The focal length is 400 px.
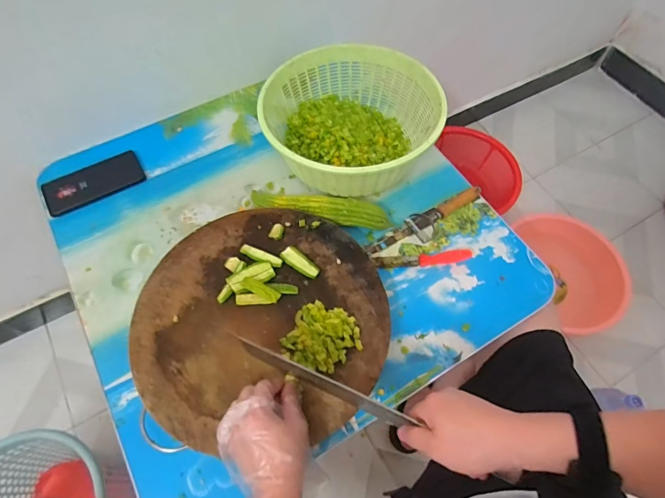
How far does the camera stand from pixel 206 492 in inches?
19.42

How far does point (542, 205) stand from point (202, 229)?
101.8 cm

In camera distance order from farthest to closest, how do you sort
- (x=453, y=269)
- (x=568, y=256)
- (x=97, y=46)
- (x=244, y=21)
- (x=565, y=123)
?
(x=565, y=123) > (x=568, y=256) > (x=244, y=21) > (x=97, y=46) > (x=453, y=269)

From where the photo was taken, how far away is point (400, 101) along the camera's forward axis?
723mm

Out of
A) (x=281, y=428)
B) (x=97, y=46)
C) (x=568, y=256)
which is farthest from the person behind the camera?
(x=568, y=256)

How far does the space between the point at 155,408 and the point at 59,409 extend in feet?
2.261

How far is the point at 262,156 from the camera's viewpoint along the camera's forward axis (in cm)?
72.4

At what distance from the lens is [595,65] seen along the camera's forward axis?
4.606 feet

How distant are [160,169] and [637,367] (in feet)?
3.858

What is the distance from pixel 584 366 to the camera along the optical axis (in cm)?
102.7

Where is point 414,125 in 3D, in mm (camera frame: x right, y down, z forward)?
(145, -218, 708)

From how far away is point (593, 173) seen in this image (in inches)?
50.02

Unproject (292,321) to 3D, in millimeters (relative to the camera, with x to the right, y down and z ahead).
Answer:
(-54, 99, 546)

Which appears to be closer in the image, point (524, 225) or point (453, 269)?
point (453, 269)

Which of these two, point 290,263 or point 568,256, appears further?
point 568,256

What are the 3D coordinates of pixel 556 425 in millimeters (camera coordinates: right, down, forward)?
(188, 148, 336)

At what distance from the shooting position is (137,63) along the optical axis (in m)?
0.746

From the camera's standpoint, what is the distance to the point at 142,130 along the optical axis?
75.4 centimetres

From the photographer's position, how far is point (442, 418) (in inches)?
14.75

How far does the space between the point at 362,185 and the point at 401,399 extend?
1.040 feet

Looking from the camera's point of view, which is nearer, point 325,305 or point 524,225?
point 325,305

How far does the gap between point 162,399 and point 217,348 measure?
8.7 cm

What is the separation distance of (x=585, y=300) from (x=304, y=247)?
84.4 cm
